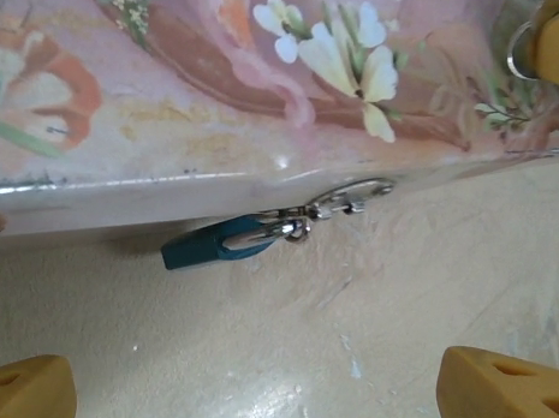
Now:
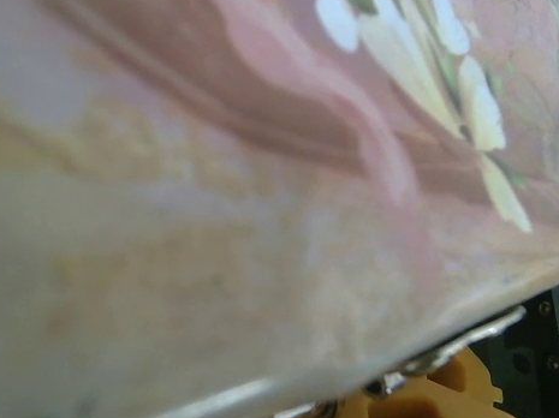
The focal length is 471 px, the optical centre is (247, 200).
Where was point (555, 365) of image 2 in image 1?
out of view
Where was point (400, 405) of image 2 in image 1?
on the gripper
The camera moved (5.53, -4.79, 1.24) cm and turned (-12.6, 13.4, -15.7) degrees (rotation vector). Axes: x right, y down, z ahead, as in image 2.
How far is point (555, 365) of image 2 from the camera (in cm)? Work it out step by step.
Match in image 1: out of view, so can't triangulate
Depth ≈ 12.0 cm
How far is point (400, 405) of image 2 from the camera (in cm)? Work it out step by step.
Match in image 1: it moves with the camera, so can't triangulate
Depth ≈ 6.8 cm
